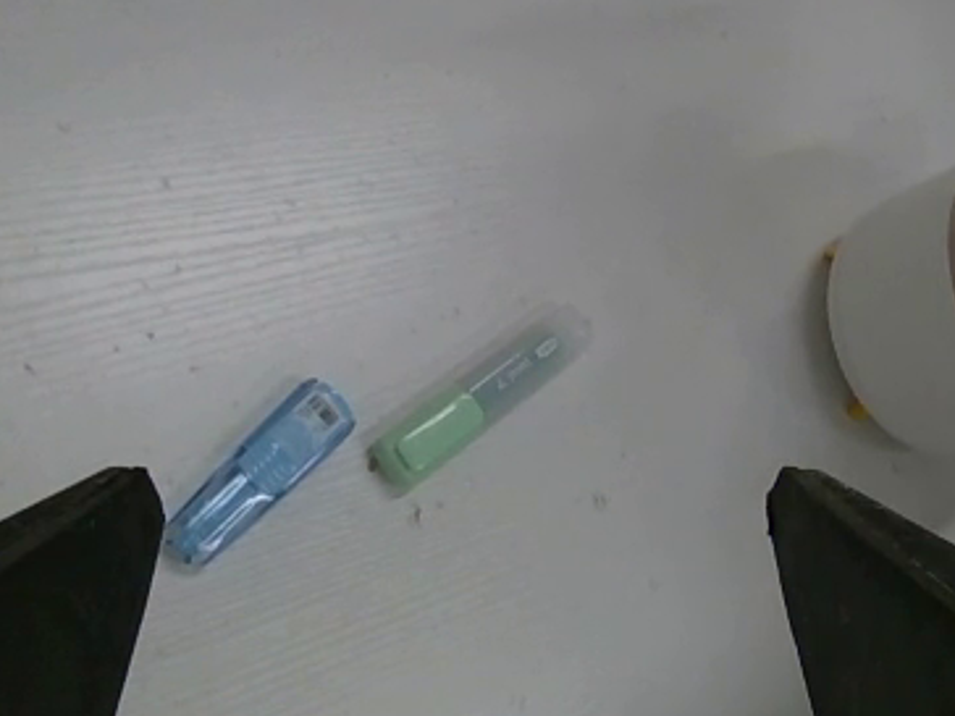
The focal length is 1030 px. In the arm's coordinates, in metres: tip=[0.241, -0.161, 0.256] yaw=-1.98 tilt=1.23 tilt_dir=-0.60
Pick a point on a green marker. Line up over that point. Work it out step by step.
Green marker: pixel (505, 376)
Spot straight below the gripper: (155, 605)
Offset right in the picture: about 0.136 m
Offset up in the picture: about 0.101 m
Picture right, in the arm's axes = (cos(yaw), sin(yaw)) = (cos(-1.98), sin(-1.98)) = (-0.398, -0.917)
Picture up, in the arm's axes = (-sin(yaw), cos(yaw)) = (0.917, -0.398)
Move = offset right * picture right + offset up * picture up = 0.136 * (-0.398, -0.917) + 0.101 * (0.917, -0.398) = (0.038, -0.165) m
New position = tip + move = (0.241, -0.161) + (0.038, -0.165) = (0.279, -0.326) m
Length of the move = sqrt(0.038^2 + (-0.165)^2) = 0.169 m
Already lined up (within 0.02 m)? 0.169 >= 0.02, so no
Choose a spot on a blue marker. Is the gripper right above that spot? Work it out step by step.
Blue marker: pixel (313, 420)
Spot straight below the gripper: (155, 605)
Offset right in the picture: about 0.049 m
Offset up in the picture: about 0.069 m
Picture right, in the arm's axes = (cos(yaw), sin(yaw)) = (cos(-1.98), sin(-1.98)) = (-0.398, -0.917)
Picture up, in the arm's axes = (-sin(yaw), cos(yaw)) = (0.917, -0.398)
Move = offset right * picture right + offset up * picture up = 0.049 * (-0.398, -0.917) + 0.069 * (0.917, -0.398) = (0.044, -0.072) m
New position = tip + move = (0.241, -0.161) + (0.044, -0.072) = (0.285, -0.233) m
Length of the move = sqrt(0.044^2 + (-0.072)^2) = 0.084 m
Lined up (within 0.02 m)? 0.084 >= 0.02, so no
